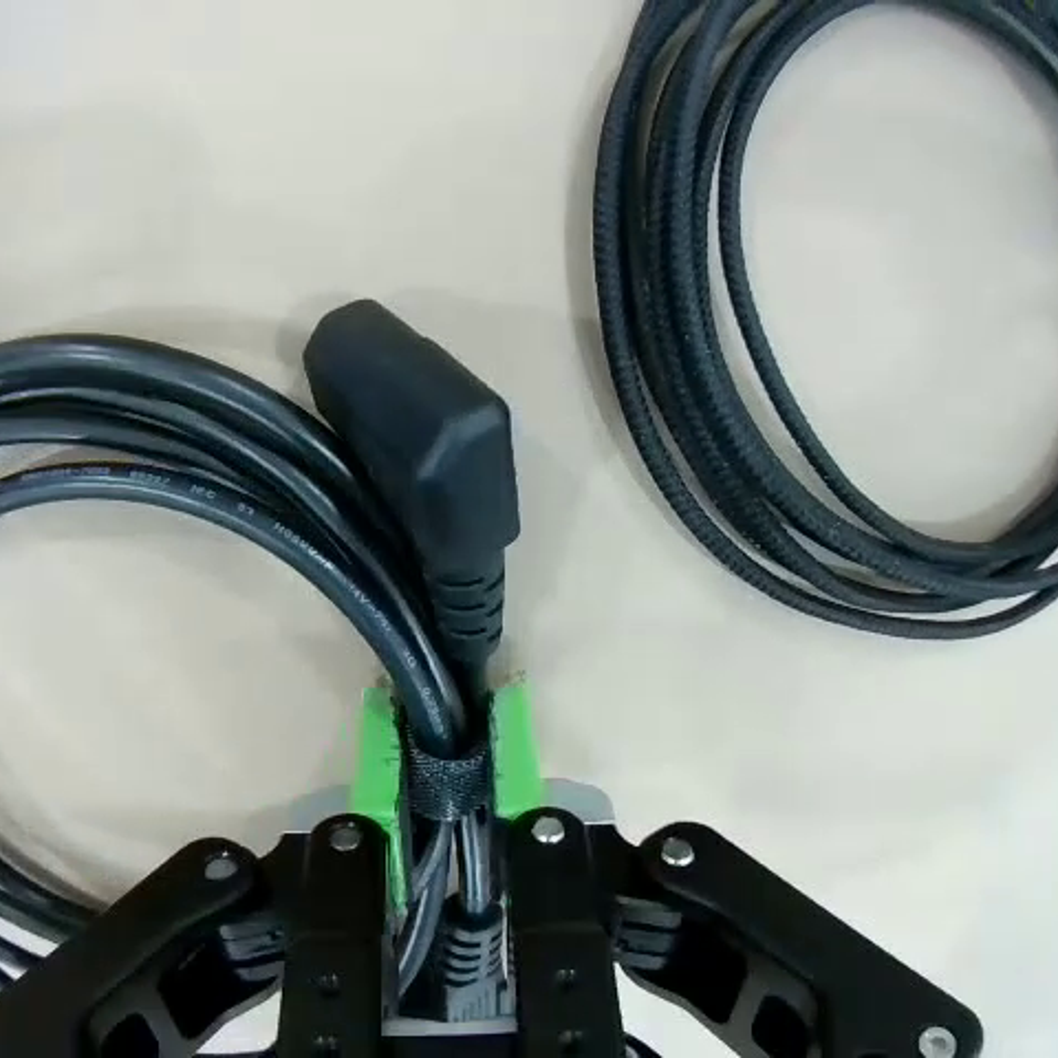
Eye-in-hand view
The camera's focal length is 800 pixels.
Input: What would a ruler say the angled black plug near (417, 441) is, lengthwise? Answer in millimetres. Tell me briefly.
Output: 49 mm or so.
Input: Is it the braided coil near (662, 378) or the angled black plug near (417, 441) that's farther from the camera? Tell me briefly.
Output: That would be the braided coil.
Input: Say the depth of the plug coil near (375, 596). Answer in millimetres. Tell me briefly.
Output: I'd estimate 127 mm.
